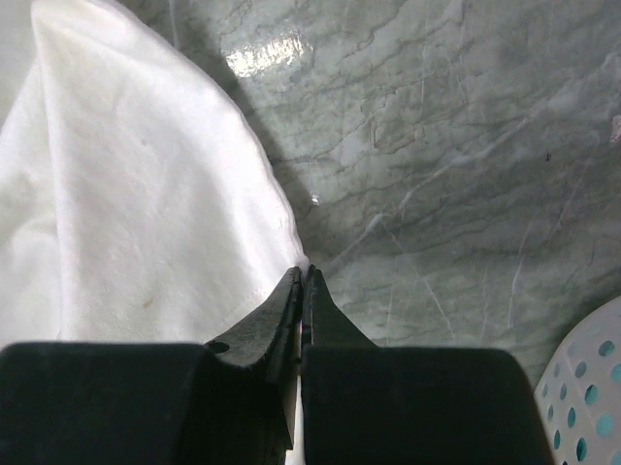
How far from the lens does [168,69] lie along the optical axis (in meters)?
0.14

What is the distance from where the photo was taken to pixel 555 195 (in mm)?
136

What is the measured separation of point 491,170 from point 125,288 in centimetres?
17.7

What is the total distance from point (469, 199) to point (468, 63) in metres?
0.05

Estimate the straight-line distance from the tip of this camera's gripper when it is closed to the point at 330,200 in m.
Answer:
0.03

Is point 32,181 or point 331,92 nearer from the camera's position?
point 331,92

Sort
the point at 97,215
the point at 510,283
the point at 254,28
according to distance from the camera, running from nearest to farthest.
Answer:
the point at 254,28, the point at 510,283, the point at 97,215

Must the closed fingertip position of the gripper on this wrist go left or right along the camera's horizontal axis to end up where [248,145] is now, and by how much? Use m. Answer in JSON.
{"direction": "left", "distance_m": 0.021}

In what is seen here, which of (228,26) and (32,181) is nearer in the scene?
(228,26)

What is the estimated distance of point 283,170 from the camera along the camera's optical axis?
0.499 ft

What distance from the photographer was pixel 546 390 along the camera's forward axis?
14.8cm

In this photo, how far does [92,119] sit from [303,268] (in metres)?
0.11

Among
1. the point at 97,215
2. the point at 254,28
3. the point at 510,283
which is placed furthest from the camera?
the point at 97,215

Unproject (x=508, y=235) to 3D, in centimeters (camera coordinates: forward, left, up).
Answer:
(14.6, -7.3, -0.2)

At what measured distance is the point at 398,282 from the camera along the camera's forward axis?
0.16 metres

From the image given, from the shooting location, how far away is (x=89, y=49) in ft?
0.47

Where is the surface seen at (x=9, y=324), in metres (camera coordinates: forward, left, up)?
(0.229, 0.188, -0.057)

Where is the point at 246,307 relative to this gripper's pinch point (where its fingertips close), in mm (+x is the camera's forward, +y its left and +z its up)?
(34, 29, -19)

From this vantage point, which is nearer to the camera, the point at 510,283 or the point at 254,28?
the point at 254,28

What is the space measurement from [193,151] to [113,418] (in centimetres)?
13.8

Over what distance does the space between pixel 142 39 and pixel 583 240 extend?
0.583 ft

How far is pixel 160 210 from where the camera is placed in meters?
0.17

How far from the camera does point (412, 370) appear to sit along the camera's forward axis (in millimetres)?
32

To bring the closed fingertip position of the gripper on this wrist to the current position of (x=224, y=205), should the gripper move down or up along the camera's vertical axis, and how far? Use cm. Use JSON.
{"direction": "up", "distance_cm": 2.9}

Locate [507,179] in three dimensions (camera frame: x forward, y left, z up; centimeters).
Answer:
(13.7, -6.9, 1.8)

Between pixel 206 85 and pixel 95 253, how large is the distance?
0.348 feet

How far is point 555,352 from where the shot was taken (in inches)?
5.94
